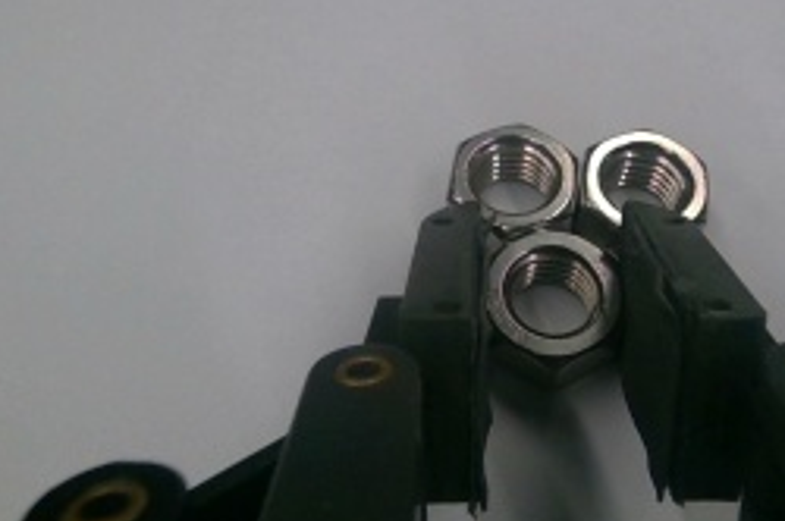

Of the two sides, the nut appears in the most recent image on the right.
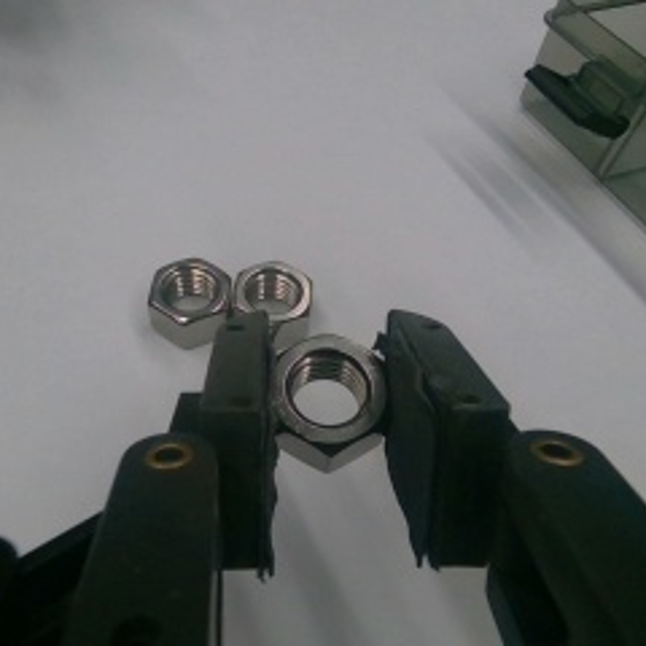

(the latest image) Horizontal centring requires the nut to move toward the right.
